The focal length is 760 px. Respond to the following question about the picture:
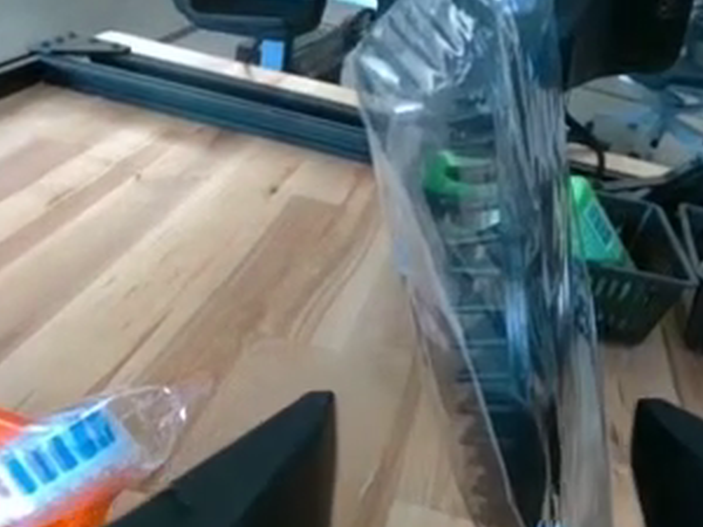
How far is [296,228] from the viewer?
49.6cm

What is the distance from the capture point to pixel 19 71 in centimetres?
62.5

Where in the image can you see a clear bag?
(495, 305)

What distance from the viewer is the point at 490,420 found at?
0.291ft

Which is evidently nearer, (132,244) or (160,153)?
(132,244)

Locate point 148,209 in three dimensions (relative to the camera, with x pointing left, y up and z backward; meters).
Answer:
(0.124, 0.033, -0.487)

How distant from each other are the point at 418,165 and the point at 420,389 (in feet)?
0.937

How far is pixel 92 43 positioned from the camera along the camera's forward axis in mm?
689

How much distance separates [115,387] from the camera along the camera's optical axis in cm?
33.6

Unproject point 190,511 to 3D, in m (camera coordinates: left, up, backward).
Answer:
(0.015, -0.023, -0.070)

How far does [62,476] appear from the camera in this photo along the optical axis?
0.661 ft

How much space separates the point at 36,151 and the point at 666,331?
1.407 feet

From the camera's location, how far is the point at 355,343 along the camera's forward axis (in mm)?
391

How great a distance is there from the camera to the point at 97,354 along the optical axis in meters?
0.354

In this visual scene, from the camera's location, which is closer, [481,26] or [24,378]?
[481,26]

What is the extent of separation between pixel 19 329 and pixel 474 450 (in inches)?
12.59
